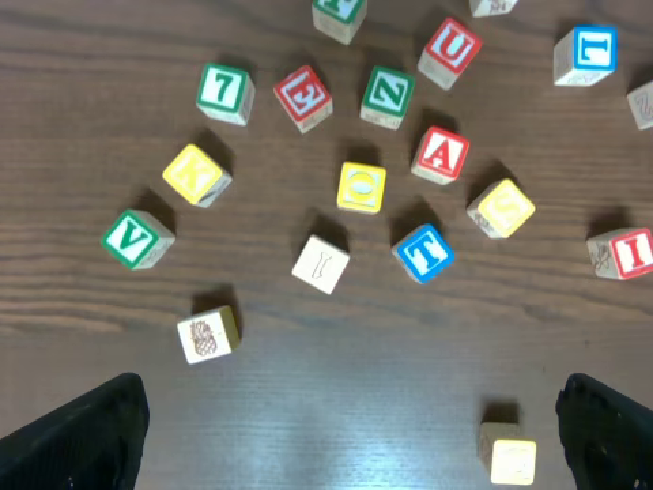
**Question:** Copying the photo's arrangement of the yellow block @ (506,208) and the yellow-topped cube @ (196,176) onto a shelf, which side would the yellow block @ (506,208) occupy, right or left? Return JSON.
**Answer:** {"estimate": "right"}

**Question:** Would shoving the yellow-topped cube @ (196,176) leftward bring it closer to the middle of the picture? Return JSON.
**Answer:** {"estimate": "no"}

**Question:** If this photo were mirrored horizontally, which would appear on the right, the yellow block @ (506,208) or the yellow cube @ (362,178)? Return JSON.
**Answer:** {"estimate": "the yellow cube"}

